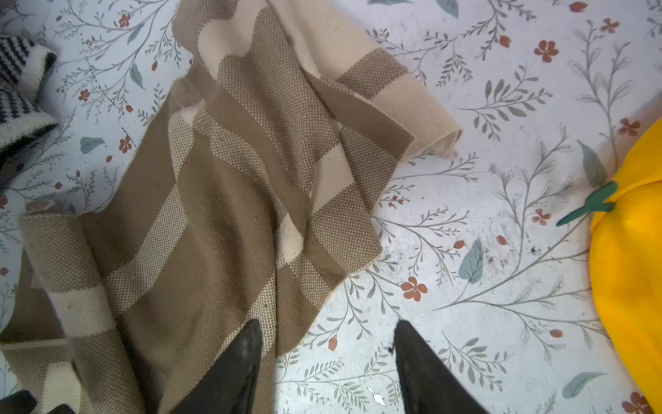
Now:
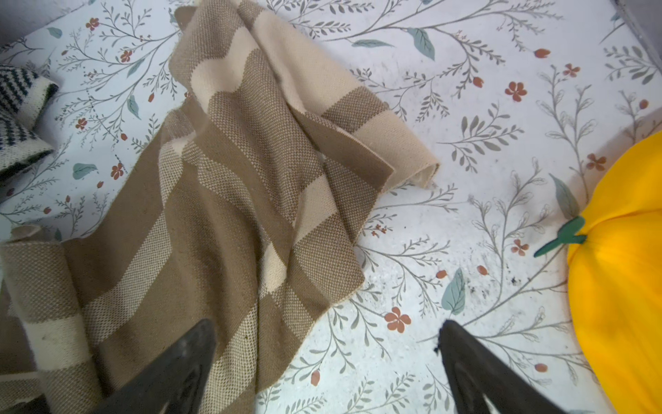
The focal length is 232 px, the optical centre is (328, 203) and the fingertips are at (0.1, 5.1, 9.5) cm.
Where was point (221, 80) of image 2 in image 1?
[230, 43]
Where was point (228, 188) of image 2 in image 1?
[242, 158]
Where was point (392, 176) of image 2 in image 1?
[413, 144]
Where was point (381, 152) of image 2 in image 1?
[400, 119]
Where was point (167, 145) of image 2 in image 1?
[176, 115]
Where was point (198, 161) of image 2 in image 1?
[210, 131]
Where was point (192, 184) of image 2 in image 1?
[204, 155]
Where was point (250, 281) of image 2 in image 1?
[267, 251]
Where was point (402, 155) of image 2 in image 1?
[422, 122]
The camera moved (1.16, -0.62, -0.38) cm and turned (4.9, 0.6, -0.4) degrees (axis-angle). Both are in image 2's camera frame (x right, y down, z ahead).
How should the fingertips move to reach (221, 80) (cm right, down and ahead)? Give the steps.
Same point in image 1: (230, 43)
Lens distortion: small
Corrected for the turn = (230, 43) rotated by (-4.9, -0.6, 0.4) degrees = (233, 69)
Shift in x = 233 − 221 = 12 px
Pixels from centre = 233 − 328 = -95 px
Depth = (focal length × move right − pixels from centre × move ahead) ÷ shift = (232 × 1.16 − (-95) × (-0.38)) ÷ 12 = (269.12 − 36.1) ÷ 12 = 233.02 ÷ 12 = 19.4 cm
Right of the camera ≈ -8.9 cm
Down from the camera ≈ -9.6 cm
Offset = (right, down, depth) − fingertips = (-8.9, -9.6, 19.4) − (0.1, 5.1, 9.5) = (-9.0, -14.7, 9.9) cm
Between the fingers? no
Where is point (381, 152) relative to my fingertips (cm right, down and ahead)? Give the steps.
Same point in image 1: (400, 119)
Lens distortion: small
Corrected for the turn = (400, 119) rotated by (-4.9, -0.6, 0.4) degrees = (396, 142)
Shift in x = 396 − 381 = 15 px
Pixels from centre = 396 − 328 = 68 px
Depth = (focal length × move right − pixels from centre × move ahead) ÷ shift = (232 × 1.16 − 68 × (-0.38)) ÷ 15 = (269.12 − (-25.84)) ÷ 15 = 294.96 ÷ 15 = 19.7 cm
Right of the camera ≈ 4.5 cm
Down from the camera ≈ -4.0 cm
Offset = (right, down, depth) − fingertips = (4.5, -4.0, 19.7) − (0.1, 5.1, 9.5) = (4.4, -9.1, 10.2) cm
Between the fingers? no
